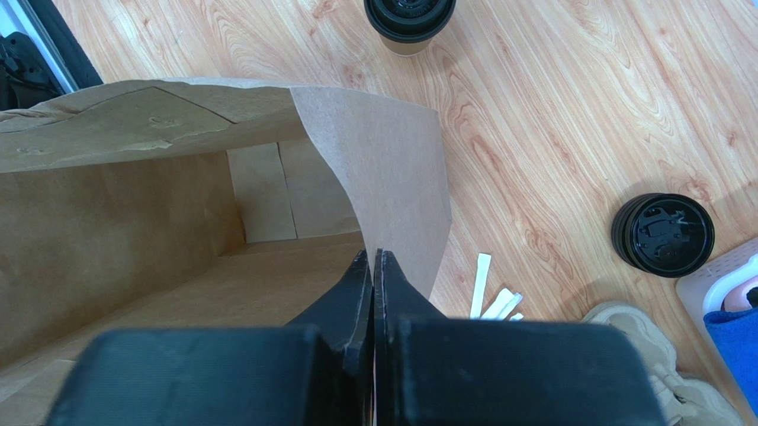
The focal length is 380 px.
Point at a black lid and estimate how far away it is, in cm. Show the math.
Position in the image: (409, 21)
Edge pixels: (369, 21), (447, 21)
Size in the image = 447 - 369 = 78 px
True size ≈ 7.4 cm
Distance = focal length · true size / size in the image = 380 · 7.4 / 78 = 36.1 cm
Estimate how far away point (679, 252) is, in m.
0.417
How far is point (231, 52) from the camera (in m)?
0.468
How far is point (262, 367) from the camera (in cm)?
3.2
